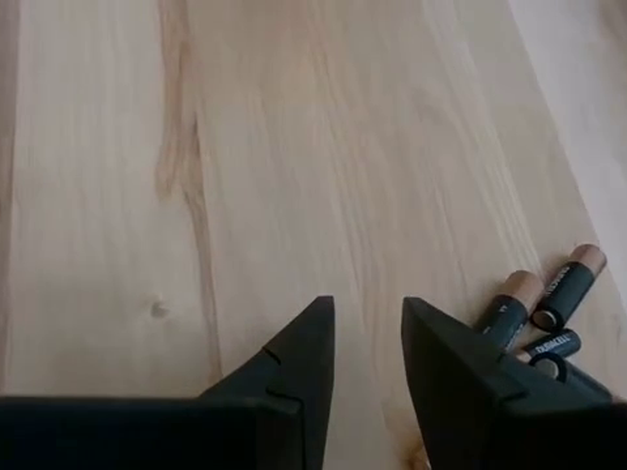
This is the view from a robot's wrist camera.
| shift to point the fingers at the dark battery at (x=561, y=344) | right by 7cm, down by 4cm |
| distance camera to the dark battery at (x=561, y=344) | 16cm |
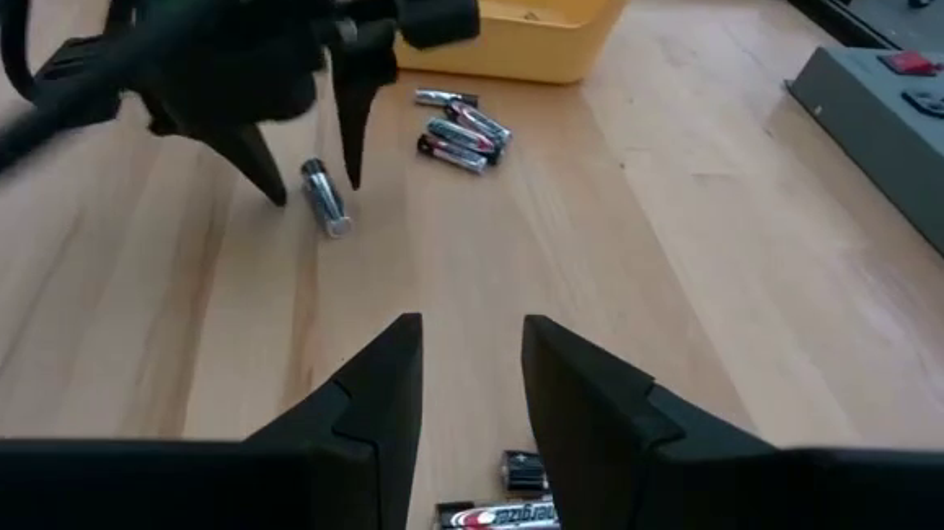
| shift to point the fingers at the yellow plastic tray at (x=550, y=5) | right by 9cm, up by 8cm |
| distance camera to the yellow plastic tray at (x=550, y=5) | 45cm |
